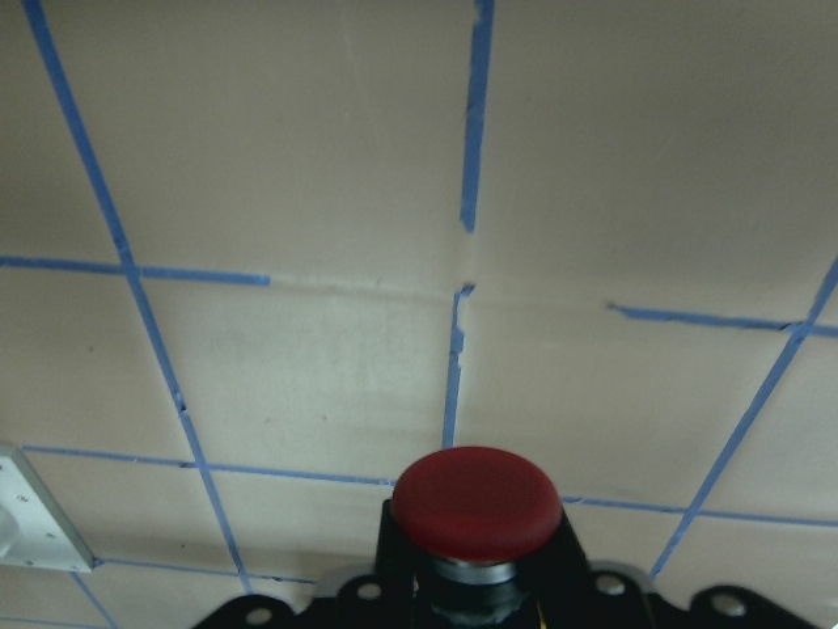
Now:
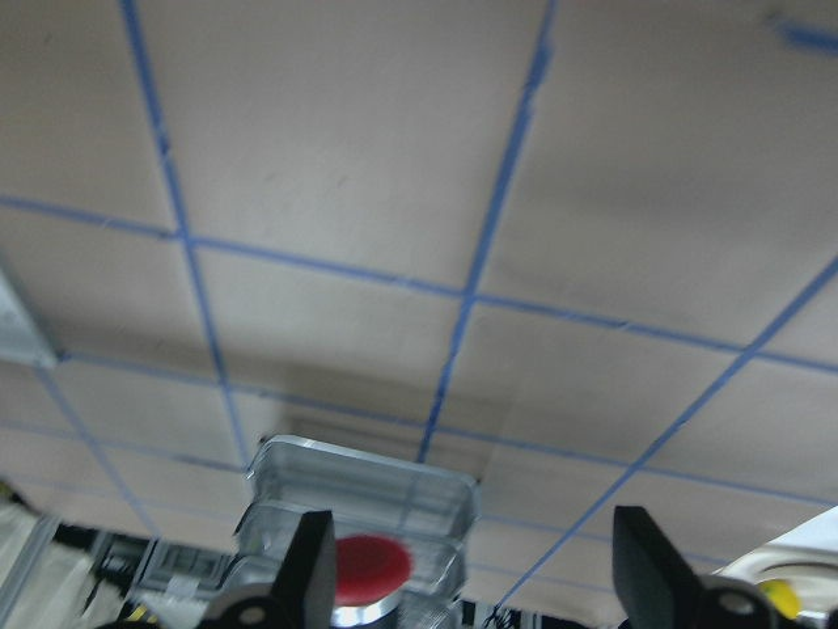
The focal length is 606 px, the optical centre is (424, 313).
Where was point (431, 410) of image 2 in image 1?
hidden
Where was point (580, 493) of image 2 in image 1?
hidden
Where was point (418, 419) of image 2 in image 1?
hidden
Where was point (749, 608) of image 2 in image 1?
on the gripper
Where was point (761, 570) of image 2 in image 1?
out of view
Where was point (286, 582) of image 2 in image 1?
on the gripper
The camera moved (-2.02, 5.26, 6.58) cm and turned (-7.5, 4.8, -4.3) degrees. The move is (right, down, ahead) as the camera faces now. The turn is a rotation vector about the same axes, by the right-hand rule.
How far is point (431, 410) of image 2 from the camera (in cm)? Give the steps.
In image 1: hidden, so can't triangulate
Estimated depth ≈ 61.1 cm
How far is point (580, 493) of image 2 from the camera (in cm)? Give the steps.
In image 1: hidden, so can't triangulate
Estimated depth ≈ 71.6 cm
